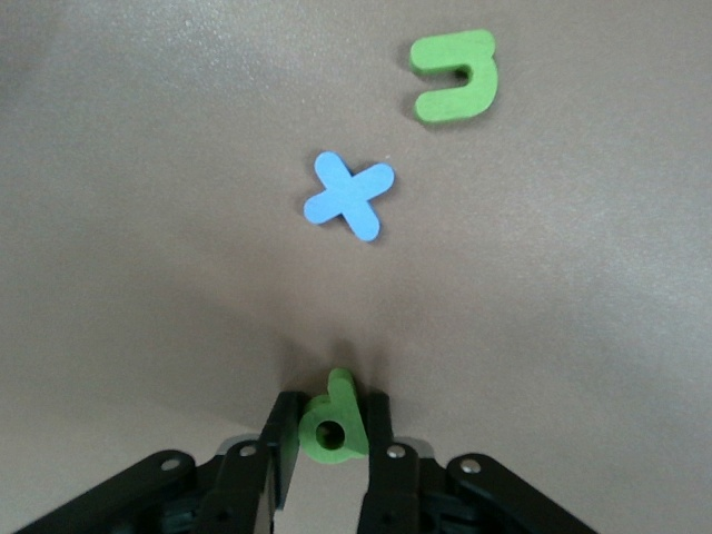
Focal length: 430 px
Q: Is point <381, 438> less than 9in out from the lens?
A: yep
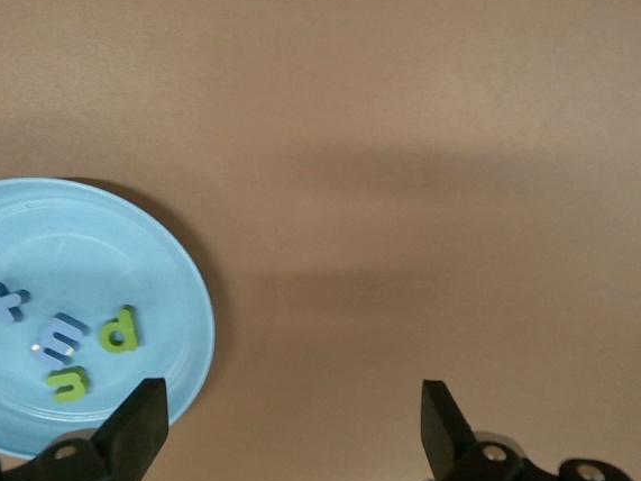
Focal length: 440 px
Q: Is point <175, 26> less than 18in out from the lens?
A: yep
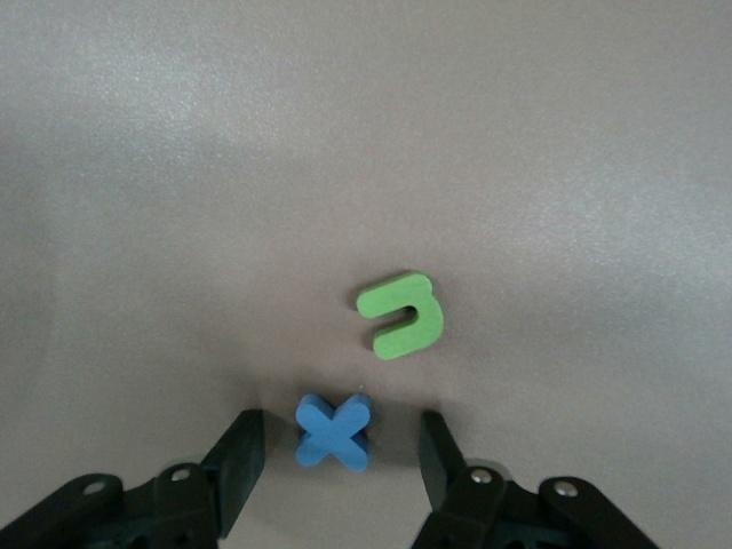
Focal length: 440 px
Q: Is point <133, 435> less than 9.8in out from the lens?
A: yep
